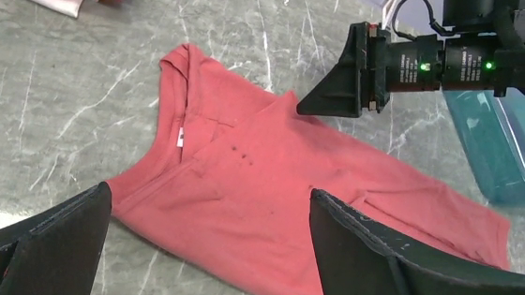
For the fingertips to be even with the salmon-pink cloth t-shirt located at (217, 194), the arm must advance 5.4 inches.
